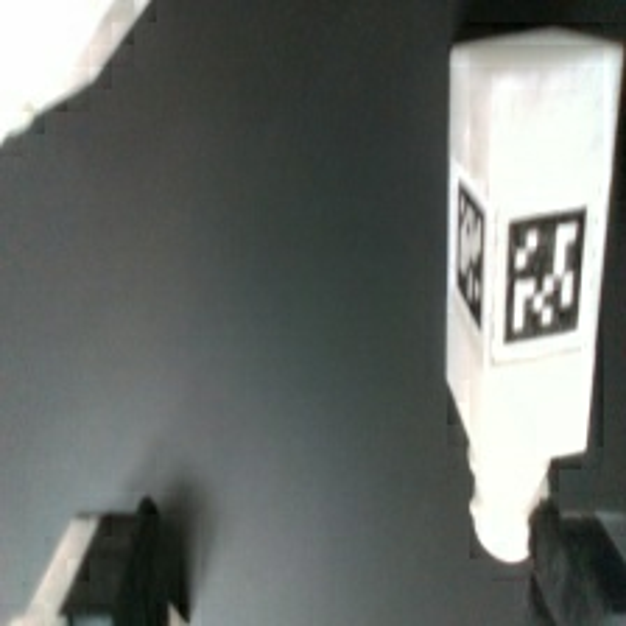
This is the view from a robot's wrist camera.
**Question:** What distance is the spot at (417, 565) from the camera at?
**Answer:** Maybe 17.3 centimetres.

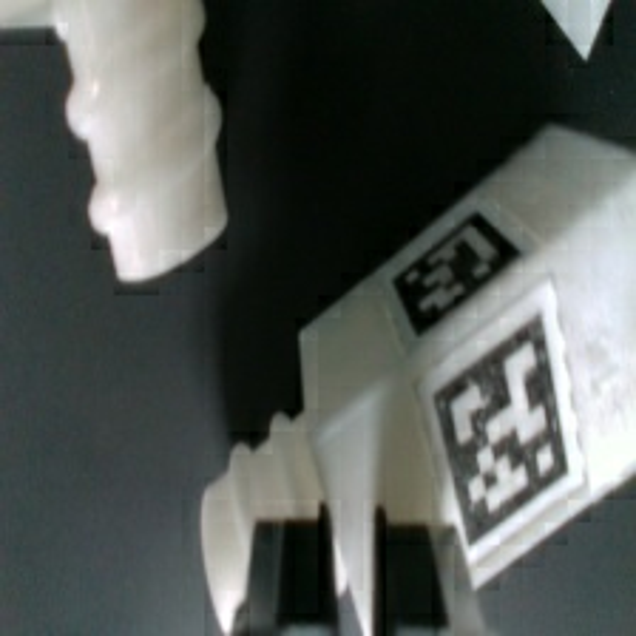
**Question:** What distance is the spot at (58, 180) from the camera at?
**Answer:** Maybe 9.7 centimetres.

